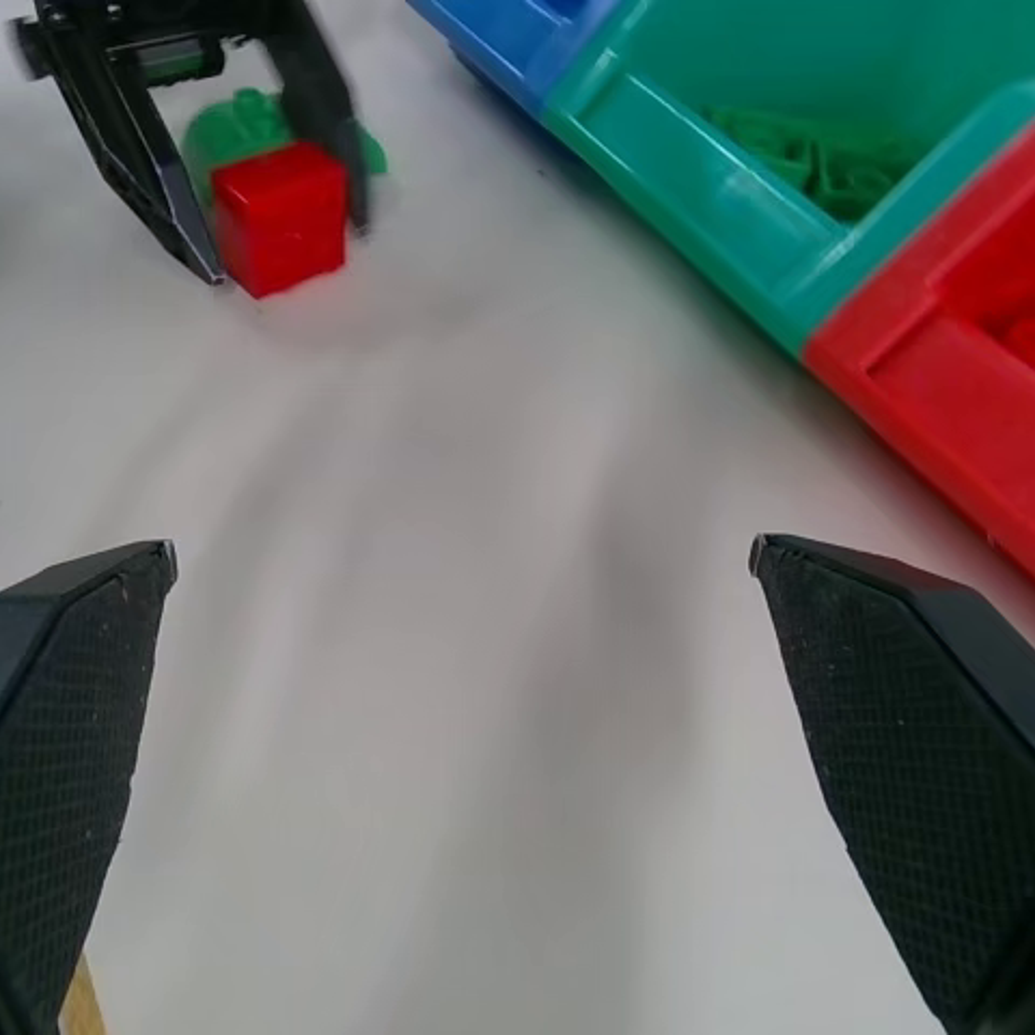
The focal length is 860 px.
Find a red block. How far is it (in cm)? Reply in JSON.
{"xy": [279, 199], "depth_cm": 21.9}
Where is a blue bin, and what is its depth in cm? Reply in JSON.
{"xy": [522, 44], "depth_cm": 26.8}
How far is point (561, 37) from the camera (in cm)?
25.6
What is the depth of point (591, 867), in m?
0.144
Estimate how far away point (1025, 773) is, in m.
0.061
